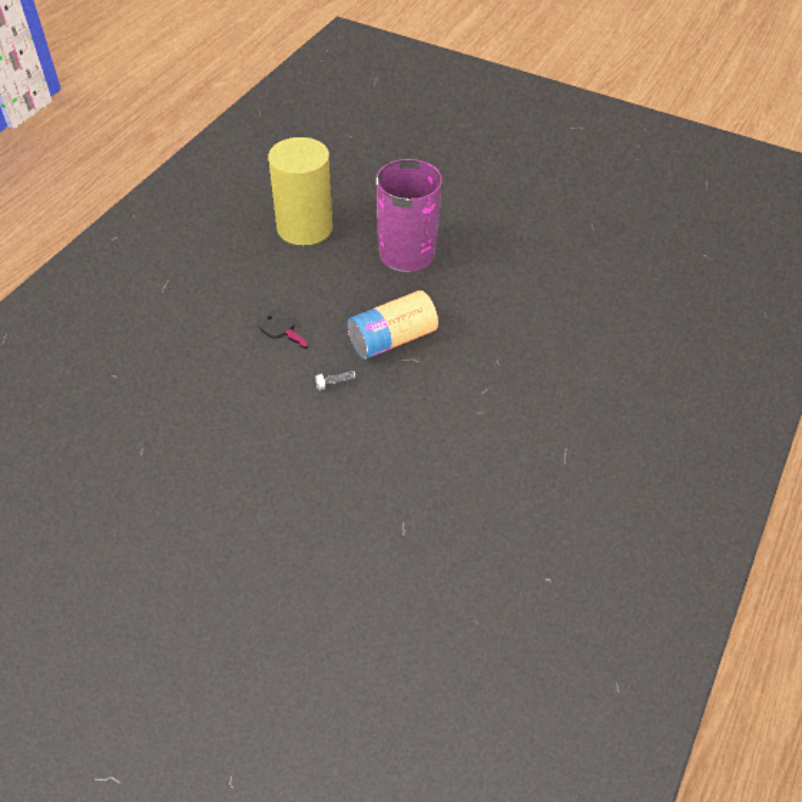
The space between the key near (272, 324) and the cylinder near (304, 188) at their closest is 8 centimeters.
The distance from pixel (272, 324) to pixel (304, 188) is 11 centimeters.
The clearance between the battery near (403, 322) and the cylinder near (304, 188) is 11 centimeters.
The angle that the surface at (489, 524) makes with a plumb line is 90 degrees.
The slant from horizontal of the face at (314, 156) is 0 degrees.
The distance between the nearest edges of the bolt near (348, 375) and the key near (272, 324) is 3 centimeters.
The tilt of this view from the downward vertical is 39 degrees.
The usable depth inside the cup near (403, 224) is 7 centimeters.
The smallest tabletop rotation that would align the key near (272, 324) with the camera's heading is 47 degrees.
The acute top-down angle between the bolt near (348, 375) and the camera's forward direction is 72 degrees.
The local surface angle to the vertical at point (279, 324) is 90 degrees.
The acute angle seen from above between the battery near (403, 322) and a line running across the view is 30 degrees.
